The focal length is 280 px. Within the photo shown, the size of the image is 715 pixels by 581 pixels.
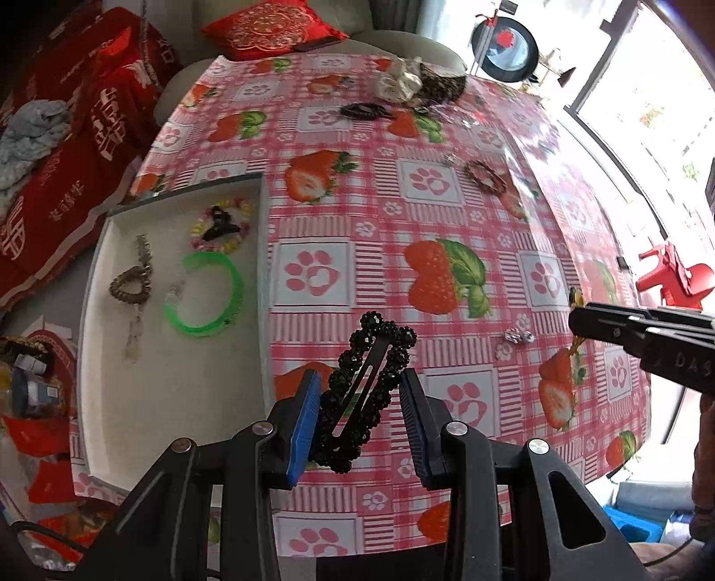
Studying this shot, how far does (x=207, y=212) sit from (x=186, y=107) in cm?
29.3

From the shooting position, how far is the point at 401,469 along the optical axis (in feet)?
0.641

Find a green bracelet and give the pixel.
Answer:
(205, 295)

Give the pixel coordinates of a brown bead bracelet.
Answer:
(484, 175)

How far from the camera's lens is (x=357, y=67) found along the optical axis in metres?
0.394

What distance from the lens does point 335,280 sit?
0.242 m

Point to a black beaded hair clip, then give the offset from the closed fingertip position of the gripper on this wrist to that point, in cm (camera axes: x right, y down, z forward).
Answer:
(371, 358), offset (0.5, -1.1, -1.0)

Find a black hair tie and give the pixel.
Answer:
[363,111]

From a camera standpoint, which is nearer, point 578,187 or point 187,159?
point 187,159

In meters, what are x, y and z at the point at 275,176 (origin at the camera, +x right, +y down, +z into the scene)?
(-0.096, -0.146, 0.278)

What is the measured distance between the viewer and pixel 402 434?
206 mm

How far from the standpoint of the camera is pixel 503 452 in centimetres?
6.7

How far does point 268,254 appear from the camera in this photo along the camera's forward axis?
245 mm

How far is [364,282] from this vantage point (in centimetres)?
24.4

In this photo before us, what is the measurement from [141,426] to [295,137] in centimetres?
37.1

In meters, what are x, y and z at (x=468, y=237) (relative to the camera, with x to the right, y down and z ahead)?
(0.114, -0.072, 0.271)

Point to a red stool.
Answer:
[675,276]

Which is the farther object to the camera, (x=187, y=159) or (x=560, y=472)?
(x=187, y=159)

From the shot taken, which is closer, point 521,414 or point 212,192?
point 521,414

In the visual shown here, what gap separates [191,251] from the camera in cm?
23.4

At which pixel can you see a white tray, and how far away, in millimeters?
(264, 268), 219 millimeters

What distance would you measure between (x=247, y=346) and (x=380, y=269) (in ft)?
0.441

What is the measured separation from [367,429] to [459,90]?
0.534 meters
